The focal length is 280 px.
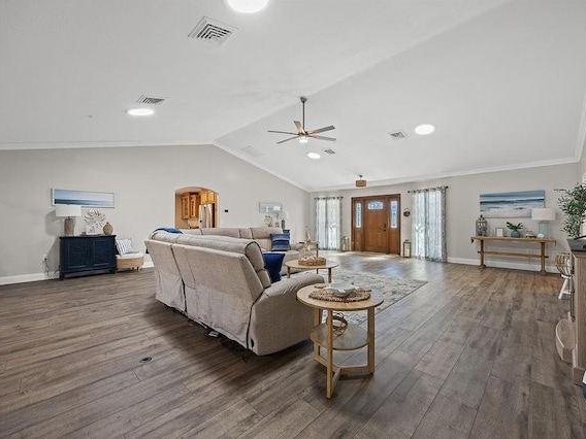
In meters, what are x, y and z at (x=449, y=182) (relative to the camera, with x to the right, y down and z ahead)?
(4.25, -0.99, 7.36)

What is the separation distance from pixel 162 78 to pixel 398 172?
20.5ft

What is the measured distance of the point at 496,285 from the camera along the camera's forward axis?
4.72 meters

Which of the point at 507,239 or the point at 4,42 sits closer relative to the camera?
the point at 4,42

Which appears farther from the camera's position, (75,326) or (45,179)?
(45,179)

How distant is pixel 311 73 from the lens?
381 centimetres

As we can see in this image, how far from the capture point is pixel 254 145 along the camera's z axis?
7609 mm

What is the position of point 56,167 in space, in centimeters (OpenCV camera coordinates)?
(-477, -105, 579)

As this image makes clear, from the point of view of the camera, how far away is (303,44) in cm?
308

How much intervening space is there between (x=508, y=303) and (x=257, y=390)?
371 cm

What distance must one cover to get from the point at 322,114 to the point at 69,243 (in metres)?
5.53

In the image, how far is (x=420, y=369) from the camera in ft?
7.10

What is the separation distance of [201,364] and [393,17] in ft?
11.9

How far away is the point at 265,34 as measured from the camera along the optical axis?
2.84m

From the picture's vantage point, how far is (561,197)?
5.63 m

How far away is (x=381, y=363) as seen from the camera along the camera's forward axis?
227 cm

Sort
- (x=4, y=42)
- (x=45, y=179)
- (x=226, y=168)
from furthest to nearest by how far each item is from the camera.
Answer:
(x=226, y=168) → (x=45, y=179) → (x=4, y=42)

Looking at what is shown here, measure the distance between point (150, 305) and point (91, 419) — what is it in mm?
2328

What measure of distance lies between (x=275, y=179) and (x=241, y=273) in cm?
748

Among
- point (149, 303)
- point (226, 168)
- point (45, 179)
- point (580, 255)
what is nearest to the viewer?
point (580, 255)

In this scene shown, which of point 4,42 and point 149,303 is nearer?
point 4,42

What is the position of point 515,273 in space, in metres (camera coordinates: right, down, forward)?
(4.73, 1.15, 5.72)

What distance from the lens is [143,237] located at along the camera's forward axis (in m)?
6.87
